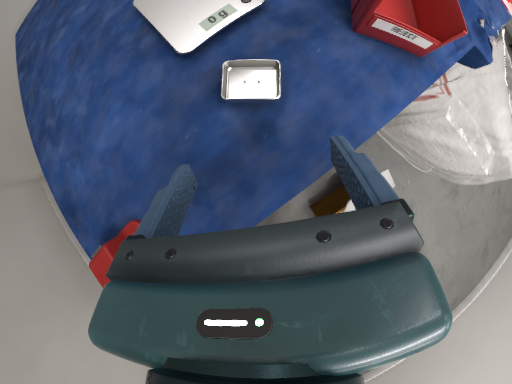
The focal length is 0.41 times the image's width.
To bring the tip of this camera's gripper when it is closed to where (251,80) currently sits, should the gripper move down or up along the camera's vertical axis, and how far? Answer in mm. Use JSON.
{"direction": "up", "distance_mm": 137}

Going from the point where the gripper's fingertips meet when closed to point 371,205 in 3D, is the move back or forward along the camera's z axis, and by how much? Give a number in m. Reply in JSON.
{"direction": "back", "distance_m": 0.069}

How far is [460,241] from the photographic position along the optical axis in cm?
109.5

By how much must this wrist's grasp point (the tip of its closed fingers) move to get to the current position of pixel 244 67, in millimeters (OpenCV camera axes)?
(-19, -158, 119)

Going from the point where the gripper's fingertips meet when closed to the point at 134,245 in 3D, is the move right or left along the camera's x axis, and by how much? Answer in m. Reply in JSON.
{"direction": "left", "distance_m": 0.051}

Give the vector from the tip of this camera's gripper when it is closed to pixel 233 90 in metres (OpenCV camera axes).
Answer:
(-0.035, -0.123, 0.127)

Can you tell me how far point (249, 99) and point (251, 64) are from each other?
0.059 meters

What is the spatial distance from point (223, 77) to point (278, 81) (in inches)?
3.03

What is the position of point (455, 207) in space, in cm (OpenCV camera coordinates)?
(147.0, 11.4, 105.7)

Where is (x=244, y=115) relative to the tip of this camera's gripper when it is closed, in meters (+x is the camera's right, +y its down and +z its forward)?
(-0.019, -0.086, 0.135)

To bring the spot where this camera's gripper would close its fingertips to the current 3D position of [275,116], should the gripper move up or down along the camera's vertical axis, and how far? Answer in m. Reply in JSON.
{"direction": "up", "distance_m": 0.084}

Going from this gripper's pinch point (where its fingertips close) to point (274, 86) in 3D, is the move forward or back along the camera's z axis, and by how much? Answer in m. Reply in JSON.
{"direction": "forward", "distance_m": 0.122}

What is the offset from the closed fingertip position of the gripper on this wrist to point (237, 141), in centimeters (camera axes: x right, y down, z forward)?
(-2.9, -4.9, 14.2)

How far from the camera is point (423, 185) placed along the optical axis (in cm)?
105.7

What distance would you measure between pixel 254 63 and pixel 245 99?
60 millimetres

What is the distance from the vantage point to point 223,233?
2.72 inches

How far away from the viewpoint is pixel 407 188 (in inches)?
42.13

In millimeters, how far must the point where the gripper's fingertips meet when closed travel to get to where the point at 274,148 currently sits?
147

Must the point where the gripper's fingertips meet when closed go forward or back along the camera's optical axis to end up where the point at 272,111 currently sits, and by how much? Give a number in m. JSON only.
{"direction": "forward", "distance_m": 0.131}

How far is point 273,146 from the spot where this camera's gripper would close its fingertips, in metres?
0.147
